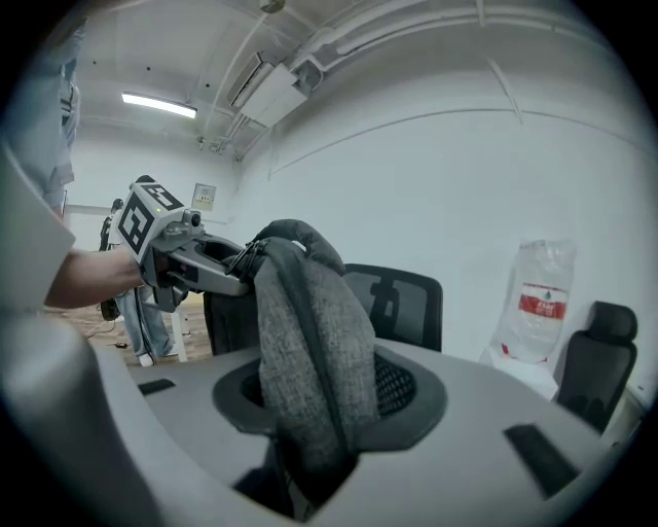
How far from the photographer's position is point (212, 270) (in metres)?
0.141

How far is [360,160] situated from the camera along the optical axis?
0.985m

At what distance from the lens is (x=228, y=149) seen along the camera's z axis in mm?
2422

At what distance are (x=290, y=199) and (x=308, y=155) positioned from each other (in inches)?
18.70

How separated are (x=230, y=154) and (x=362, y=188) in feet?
10.854

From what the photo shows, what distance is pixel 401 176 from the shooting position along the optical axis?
79.9 centimetres

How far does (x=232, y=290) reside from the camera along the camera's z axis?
146mm

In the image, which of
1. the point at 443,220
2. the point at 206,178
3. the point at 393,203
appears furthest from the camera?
the point at 206,178

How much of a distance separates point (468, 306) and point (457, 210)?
18.09 inches

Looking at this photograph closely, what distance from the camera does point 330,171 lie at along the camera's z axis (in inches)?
46.05

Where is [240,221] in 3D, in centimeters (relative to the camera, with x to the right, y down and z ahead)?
(-158.1, -73.5, 251.6)

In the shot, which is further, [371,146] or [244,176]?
[244,176]

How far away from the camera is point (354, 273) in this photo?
0.421 meters

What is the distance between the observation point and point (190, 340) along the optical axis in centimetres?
120.4

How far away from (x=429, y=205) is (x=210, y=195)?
358.9 cm

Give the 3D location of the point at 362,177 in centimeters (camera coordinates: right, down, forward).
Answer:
(22.9, -58.3, 97.4)

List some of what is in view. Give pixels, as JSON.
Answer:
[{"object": "water jug", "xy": [540, 300]}]

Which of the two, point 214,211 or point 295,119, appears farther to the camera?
point 214,211
